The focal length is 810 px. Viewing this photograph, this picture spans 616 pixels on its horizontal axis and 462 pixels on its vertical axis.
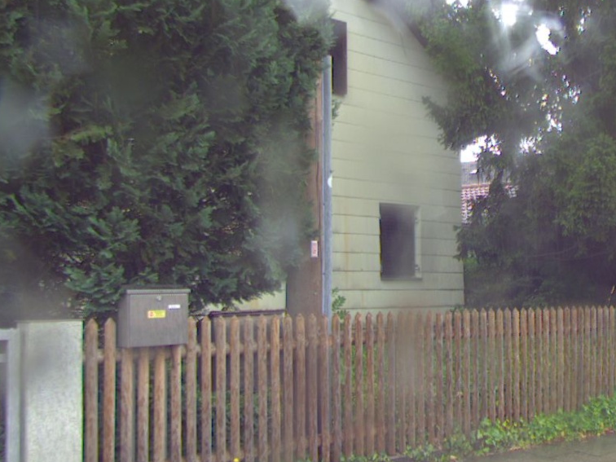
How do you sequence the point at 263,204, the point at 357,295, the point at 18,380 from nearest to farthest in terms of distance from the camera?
the point at 18,380 < the point at 263,204 < the point at 357,295

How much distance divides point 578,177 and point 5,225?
6179mm

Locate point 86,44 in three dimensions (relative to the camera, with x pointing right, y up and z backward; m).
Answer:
(-1.11, 0.91, -4.33)

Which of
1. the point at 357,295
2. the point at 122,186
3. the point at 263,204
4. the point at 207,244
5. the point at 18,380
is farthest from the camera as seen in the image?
the point at 357,295

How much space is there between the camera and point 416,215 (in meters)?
12.8

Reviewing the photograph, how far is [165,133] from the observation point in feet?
15.3

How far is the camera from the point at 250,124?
16.7 ft

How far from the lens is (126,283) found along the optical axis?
483 centimetres

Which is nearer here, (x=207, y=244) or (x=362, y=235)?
(x=207, y=244)

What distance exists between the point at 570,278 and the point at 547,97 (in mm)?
2568

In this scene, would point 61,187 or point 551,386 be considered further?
point 551,386

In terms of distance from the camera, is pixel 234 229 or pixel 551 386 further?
pixel 551 386

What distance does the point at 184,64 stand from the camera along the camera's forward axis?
4724 mm

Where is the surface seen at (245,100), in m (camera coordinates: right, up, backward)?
(-0.36, 0.75, -4.96)

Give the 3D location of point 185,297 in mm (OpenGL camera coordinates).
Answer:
(-694, -374, -4759)

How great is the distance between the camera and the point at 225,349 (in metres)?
4.97

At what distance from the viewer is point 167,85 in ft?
15.6

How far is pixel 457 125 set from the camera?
34.5 feet

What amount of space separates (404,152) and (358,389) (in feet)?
21.2

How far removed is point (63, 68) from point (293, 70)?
1.54m

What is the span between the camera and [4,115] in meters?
4.41

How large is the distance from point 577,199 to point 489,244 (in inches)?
112

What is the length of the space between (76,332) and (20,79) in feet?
4.23
